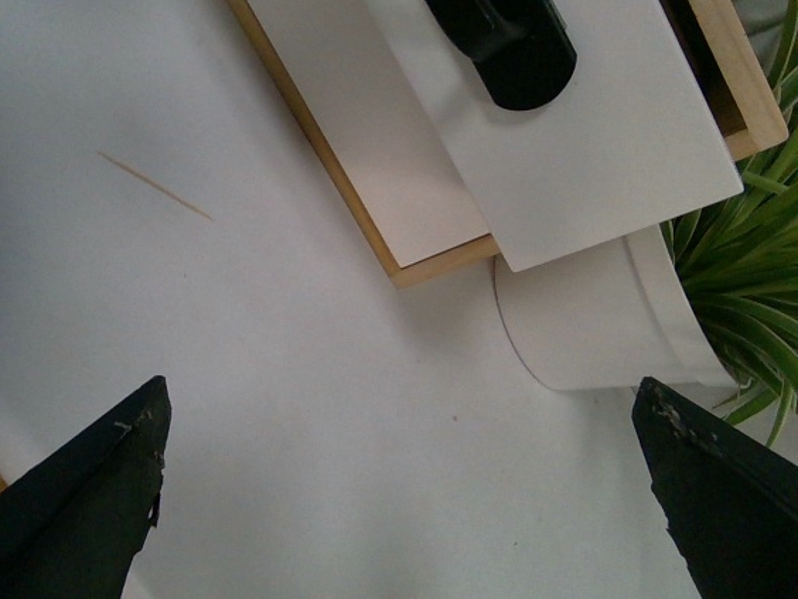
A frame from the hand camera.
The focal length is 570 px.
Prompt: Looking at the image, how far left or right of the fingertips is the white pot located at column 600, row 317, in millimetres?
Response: right: 167

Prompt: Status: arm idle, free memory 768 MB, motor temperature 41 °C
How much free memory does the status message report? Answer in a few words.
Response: 768 MB

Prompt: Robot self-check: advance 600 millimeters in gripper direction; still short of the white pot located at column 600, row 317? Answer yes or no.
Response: no

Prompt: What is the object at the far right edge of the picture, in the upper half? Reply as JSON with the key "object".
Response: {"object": "plant"}

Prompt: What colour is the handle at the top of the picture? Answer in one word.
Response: Black

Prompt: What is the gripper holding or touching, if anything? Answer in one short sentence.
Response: The gripper isn't holding anything.

